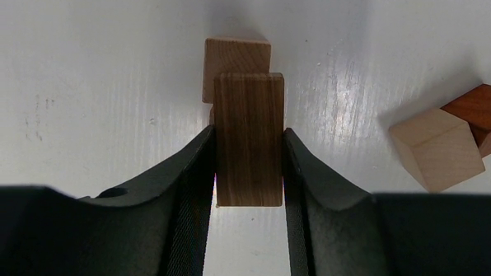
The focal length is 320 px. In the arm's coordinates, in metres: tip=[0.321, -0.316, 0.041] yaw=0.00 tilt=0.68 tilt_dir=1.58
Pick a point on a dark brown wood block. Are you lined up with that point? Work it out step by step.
Dark brown wood block: pixel (248, 98)
Where the gripper would land if lowered vertically: (249, 134)
Error right in the image ≈ 0.000 m
Error up in the image ≈ 0.019 m
Image right, in the arm's axes = (cos(yaw), sin(yaw)) = (cos(0.00), sin(0.00)) = (1.000, 0.000)
Image up, in the arm's axes = (-sin(yaw), cos(yaw)) = (0.000, 1.000)
Move = error right × image right + error up × image up = 0.000 × (1.000, 0.000) + 0.019 × (0.000, 1.000) = (0.000, 0.019) m
Target = tip + move = (0.321, -0.316) + (0.000, 0.019) = (0.321, -0.297) m
Distance to move = √(0.000² + 0.019²) = 0.019 m
Lined up (within 0.02 m)? 0.019 < 0.02, so yes
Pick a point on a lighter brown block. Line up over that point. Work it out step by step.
Lighter brown block: pixel (434, 142)
Where the gripper would land if lowered vertically: (249, 134)
Error right in the image ≈ 0.090 m
Error up in the image ≈ -0.006 m
Image right, in the arm's axes = (cos(yaw), sin(yaw)) = (cos(0.00), sin(0.00)) = (1.000, 0.000)
Image up, in the arm's axes = (-sin(yaw), cos(yaw)) = (0.000, 1.000)
Move = error right × image right + error up × image up = 0.090 × (1.000, 0.000) + (-0.006) × (0.000, 1.000) = (0.090, -0.006) m
Target = tip + move = (0.321, -0.316) + (0.090, -0.006) = (0.411, -0.322) m
Distance to move = √(0.090² + (-0.006)²) = 0.090 m
Already lined up (within 0.02 m)? 0.090 ≥ 0.02, so no
